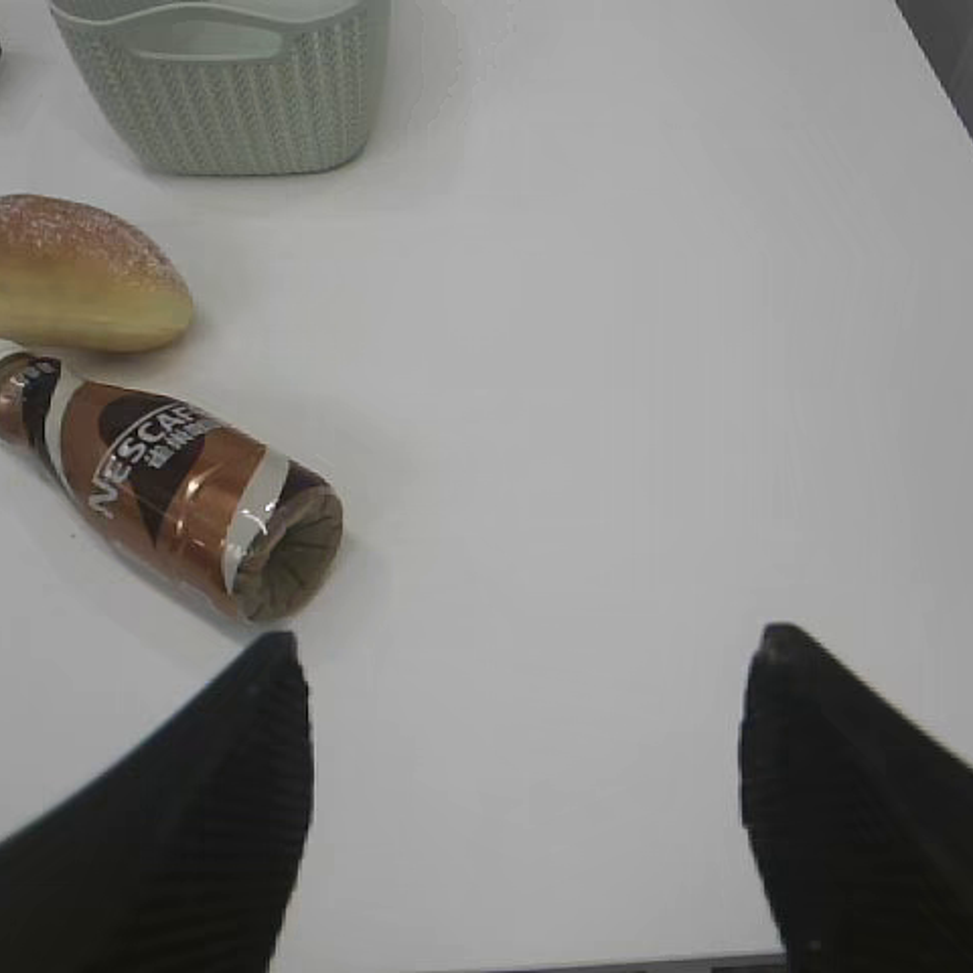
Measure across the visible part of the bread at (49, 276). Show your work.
True size ~ 5.9 cm
Edges: (44, 343), (55, 200)
Apparent size = sqrt((55 - 44)**2 + (343 - 200)**2) = 143 px
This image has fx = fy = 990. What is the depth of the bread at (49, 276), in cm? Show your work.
Depth = focal length * true size / apparent size = 990 * 5.9 / 143 = 40.8 cm
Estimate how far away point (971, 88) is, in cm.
80.2
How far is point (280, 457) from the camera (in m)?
0.346
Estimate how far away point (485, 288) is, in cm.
47.4
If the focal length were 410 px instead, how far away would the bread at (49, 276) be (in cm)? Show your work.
Depth = focal length * true size / apparent size = 410 * 5.9 / 143 = 16.9 cm
